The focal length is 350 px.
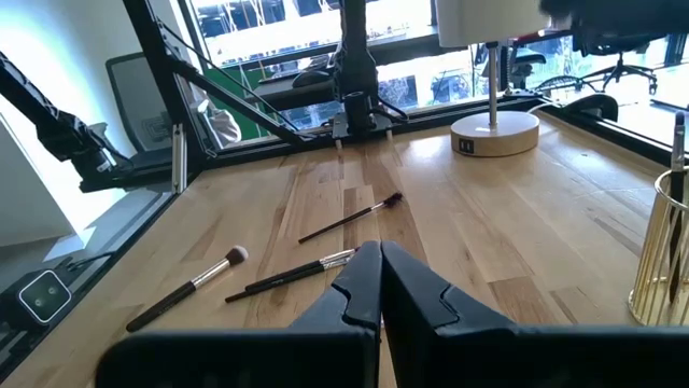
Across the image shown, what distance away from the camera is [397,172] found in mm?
560

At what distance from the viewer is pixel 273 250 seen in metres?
0.426

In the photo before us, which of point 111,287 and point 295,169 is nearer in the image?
point 111,287

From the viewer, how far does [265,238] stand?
45.3 cm

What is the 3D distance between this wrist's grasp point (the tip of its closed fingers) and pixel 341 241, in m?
0.308

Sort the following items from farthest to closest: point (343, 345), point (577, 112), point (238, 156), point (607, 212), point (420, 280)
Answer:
point (238, 156)
point (577, 112)
point (607, 212)
point (420, 280)
point (343, 345)

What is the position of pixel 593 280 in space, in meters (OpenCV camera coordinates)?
(0.203, 0.071, 0.290)

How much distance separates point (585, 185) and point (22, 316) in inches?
24.86

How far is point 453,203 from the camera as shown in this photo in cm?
44.3

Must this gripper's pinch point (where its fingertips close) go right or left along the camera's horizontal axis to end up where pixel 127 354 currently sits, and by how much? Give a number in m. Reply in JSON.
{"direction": "left", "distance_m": 0.032}

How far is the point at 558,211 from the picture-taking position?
1.261ft

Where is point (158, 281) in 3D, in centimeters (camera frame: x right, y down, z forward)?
(-22.5, 10.1, 40.9)

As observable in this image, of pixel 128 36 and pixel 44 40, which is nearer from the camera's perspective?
pixel 44 40

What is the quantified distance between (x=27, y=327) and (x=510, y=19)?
0.665 m

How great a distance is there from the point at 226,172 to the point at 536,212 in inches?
22.42

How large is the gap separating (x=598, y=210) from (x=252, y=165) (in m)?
0.594

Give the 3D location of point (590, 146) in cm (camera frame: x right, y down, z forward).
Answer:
(35.7, -7.4, 51.8)

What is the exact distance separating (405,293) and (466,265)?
0.934 ft

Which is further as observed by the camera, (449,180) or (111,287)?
(449,180)

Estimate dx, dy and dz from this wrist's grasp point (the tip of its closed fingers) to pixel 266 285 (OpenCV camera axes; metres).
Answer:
(-0.097, 0.074, 0.252)

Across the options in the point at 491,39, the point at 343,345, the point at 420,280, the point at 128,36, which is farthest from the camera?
the point at 128,36

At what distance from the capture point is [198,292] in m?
0.377

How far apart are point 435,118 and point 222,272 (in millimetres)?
526

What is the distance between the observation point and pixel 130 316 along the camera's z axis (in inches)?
14.26

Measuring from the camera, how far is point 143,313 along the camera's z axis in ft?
1.192

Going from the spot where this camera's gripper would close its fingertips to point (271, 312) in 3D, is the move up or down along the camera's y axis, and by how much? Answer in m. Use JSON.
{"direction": "down", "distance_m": 0.091}

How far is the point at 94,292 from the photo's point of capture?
1.357 ft
